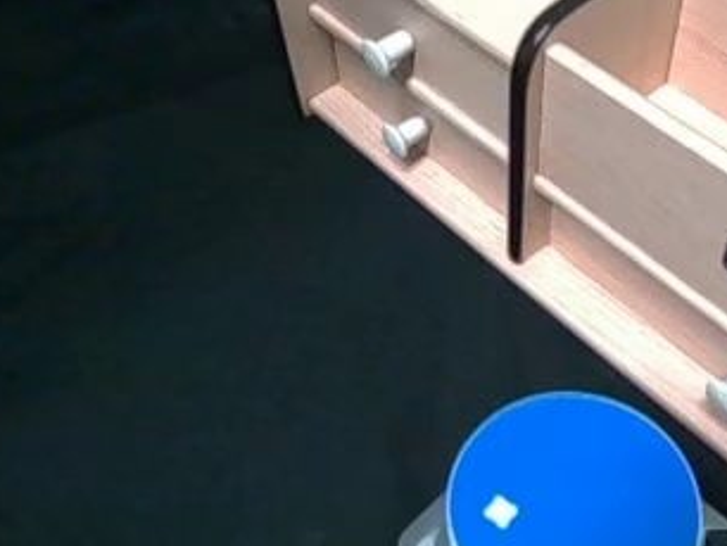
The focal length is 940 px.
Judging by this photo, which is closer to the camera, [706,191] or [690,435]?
[706,191]

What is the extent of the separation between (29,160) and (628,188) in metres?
0.225

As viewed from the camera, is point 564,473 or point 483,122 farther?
point 483,122

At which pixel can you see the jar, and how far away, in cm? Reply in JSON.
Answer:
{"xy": [576, 513], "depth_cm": 19.5}

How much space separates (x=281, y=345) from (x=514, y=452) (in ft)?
0.346

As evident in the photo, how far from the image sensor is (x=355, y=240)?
313mm

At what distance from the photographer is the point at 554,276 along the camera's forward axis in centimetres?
28.9

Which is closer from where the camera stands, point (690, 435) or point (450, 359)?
point (690, 435)

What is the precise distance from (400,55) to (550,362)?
102mm

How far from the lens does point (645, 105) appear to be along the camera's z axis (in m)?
0.212

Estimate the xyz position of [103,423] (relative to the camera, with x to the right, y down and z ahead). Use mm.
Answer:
(-75, 44, 283)

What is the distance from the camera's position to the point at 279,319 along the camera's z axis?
298 mm

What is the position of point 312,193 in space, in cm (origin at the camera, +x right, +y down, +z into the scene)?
(-1.7, -2.8, 32.8)

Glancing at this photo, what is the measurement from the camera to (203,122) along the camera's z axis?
357 millimetres

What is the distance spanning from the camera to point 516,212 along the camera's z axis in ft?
0.903

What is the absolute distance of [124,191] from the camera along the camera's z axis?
339mm

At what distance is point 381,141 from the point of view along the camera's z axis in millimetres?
332

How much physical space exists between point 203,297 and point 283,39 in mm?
93
